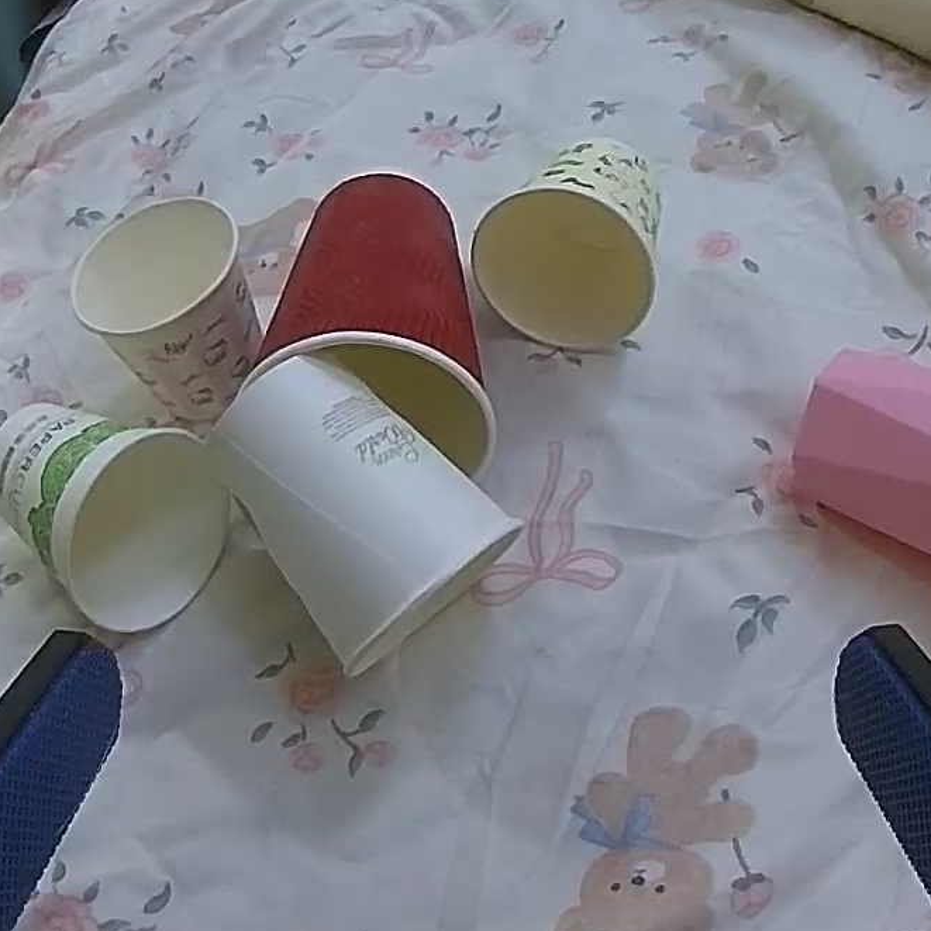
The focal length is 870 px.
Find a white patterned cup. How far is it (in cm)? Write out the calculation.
Position in the image: (171, 320)
Edge pixels: (121, 361), (239, 249)
Apparent span = √((239 − 121)² + (361 − 249)²) = 163 px
Actual span ≈ 6.1 cm
Distance = focal length × actual span ÷ apparent span = 870 × 6.1 ÷ 163 = 32.6 cm
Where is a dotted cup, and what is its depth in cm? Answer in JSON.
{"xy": [572, 264], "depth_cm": 32.0}
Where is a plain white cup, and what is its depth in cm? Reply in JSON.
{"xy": [375, 517], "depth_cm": 23.3}
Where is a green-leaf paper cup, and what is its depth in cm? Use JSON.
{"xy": [93, 503], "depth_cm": 26.5}
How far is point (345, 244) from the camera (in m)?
0.311
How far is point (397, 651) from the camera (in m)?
0.280
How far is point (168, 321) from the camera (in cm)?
29.6
